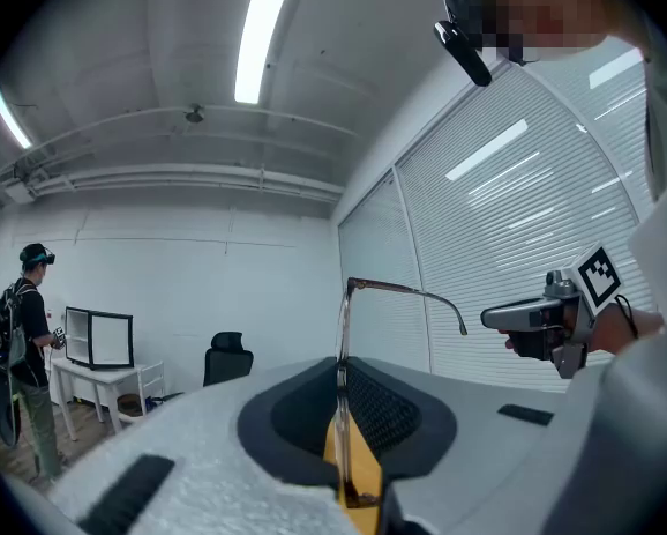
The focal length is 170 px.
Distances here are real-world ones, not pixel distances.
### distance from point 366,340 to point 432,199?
4 feet

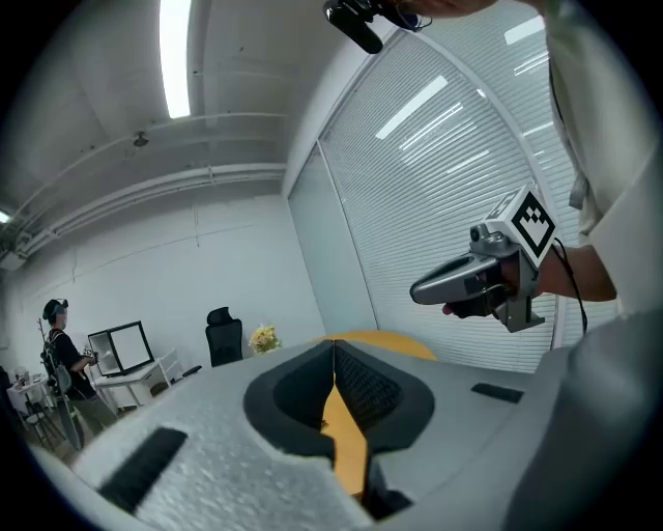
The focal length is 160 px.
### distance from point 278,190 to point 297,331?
7 feet

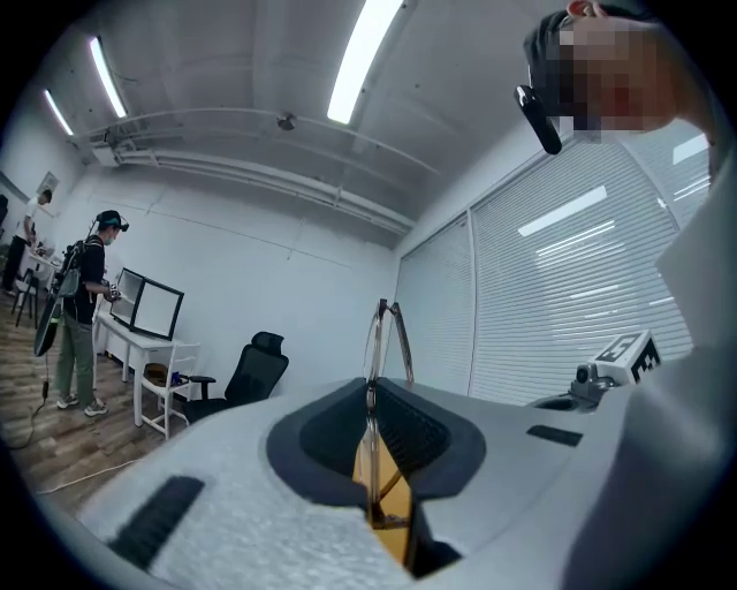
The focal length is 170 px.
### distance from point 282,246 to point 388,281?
5 feet

